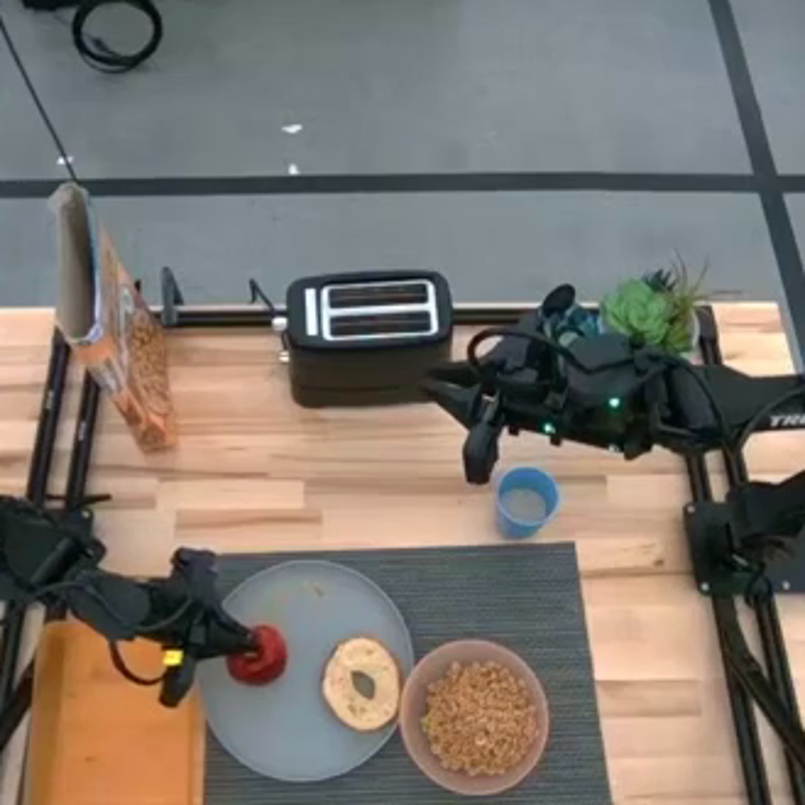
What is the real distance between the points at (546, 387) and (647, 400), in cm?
8.7
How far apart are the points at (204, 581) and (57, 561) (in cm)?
15.0
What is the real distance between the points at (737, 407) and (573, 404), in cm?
13.6
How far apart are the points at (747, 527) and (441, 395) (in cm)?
42.5
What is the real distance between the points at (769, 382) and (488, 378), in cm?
24.9
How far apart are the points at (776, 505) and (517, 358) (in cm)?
42.1
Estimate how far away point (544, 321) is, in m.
0.77
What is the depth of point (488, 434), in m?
0.69
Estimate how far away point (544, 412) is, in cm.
70.7
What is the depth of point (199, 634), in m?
0.84
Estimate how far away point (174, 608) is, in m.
0.81
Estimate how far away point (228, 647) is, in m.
0.87
